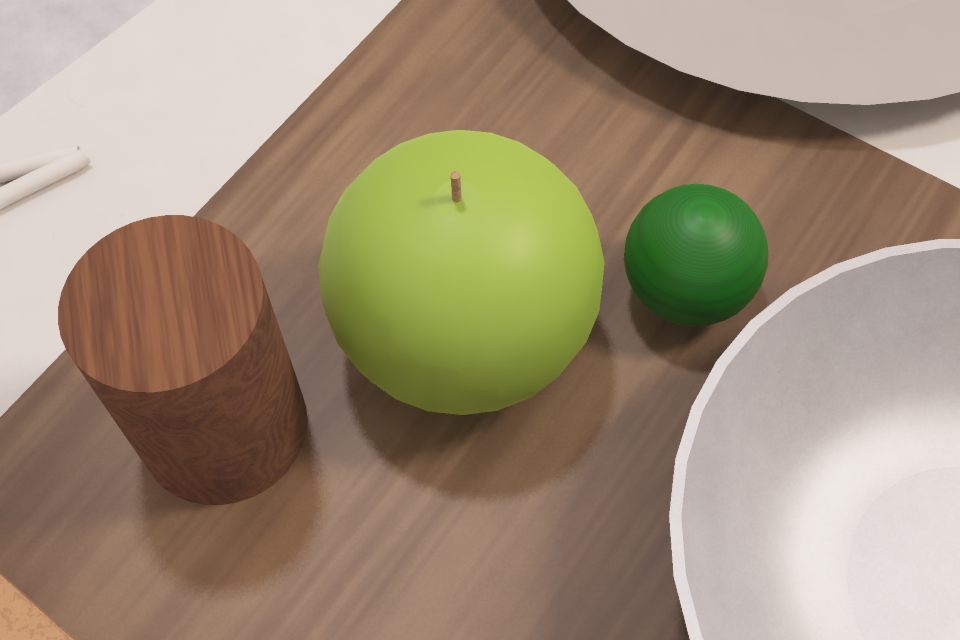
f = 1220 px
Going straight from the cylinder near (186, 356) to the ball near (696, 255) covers 14.5 cm.
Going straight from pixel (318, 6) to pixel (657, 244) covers 17.5 cm.
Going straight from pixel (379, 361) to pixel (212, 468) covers 5.5 cm.
